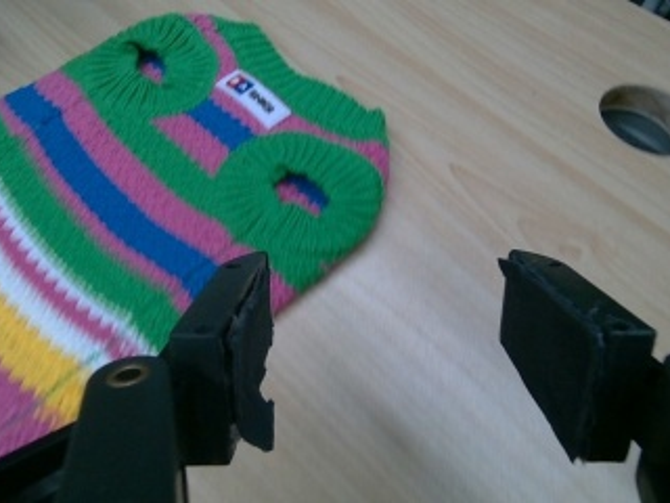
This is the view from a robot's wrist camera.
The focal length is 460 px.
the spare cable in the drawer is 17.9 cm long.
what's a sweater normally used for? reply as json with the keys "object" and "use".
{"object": "sweater", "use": "wearing to keep warm"}
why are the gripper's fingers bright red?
they aren't red, they're black.
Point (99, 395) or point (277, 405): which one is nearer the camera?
point (99, 395)
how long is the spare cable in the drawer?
17.9 cm
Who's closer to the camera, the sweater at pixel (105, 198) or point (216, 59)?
sweater at pixel (105, 198)
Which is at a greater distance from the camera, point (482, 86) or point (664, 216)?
point (482, 86)
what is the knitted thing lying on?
it's lying on a table with a light wood-look surface.
